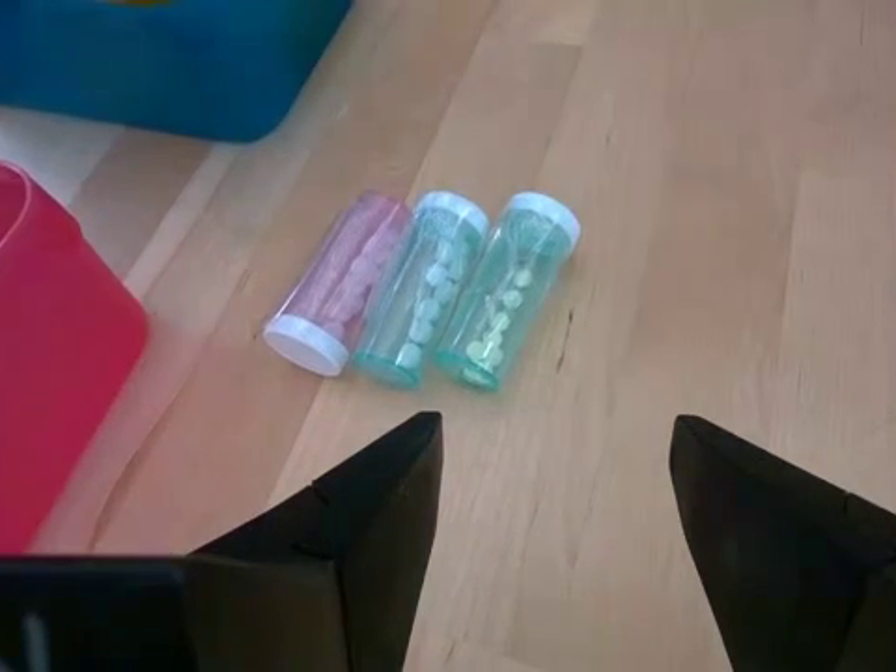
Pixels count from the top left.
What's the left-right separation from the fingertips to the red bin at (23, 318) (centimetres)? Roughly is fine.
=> Left 14 centimeters
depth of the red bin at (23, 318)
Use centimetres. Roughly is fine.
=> About 16 centimeters
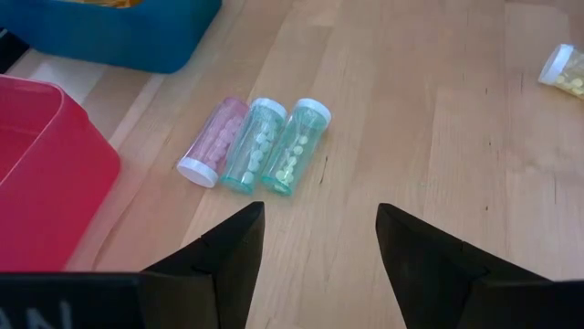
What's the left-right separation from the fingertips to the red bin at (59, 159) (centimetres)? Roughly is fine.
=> Left 14 centimeters
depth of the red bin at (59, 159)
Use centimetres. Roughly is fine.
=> About 16 centimeters
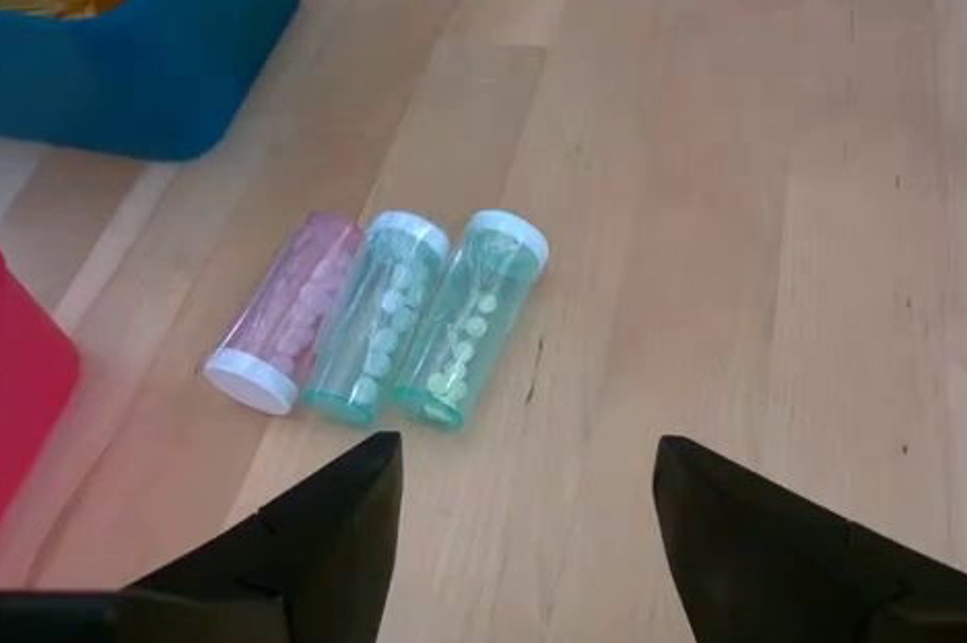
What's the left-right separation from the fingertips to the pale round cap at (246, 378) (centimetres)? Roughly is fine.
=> Left 7 centimeters
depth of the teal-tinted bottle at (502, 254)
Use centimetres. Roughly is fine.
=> About 20 centimeters
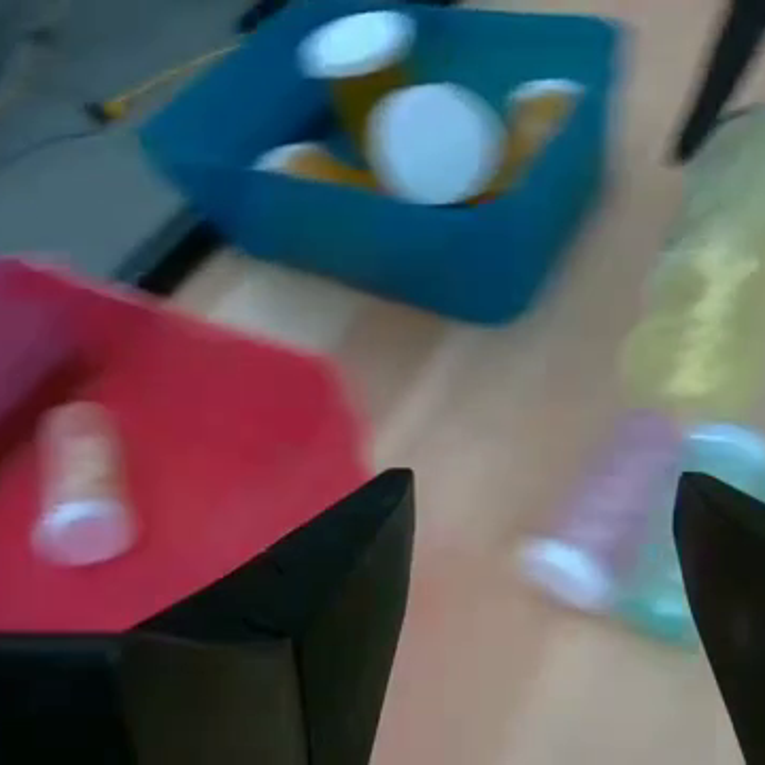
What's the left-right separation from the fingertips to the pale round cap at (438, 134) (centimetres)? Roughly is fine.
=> Left 3 centimeters
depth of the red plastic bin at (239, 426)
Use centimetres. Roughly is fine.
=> About 28 centimeters
